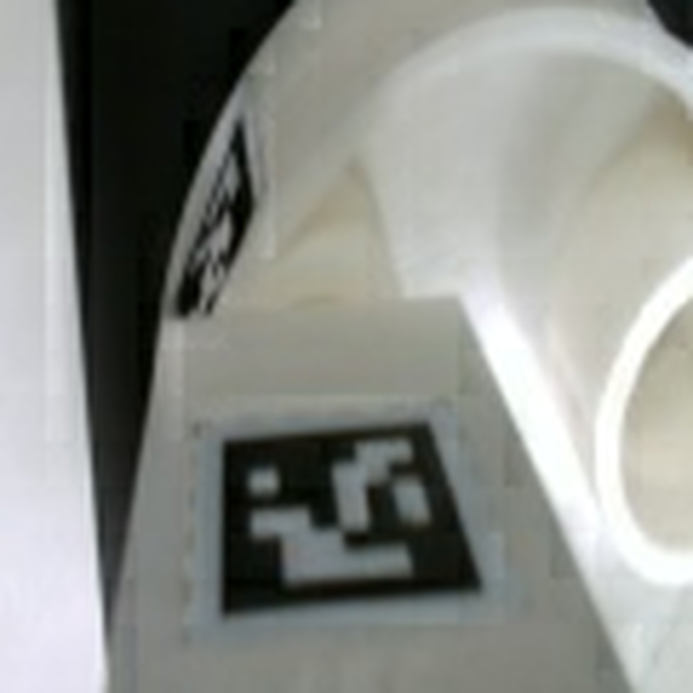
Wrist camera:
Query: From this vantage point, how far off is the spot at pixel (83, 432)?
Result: 4.4 in
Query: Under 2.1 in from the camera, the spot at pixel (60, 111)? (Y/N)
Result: N
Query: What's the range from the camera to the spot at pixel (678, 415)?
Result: 6.0 in
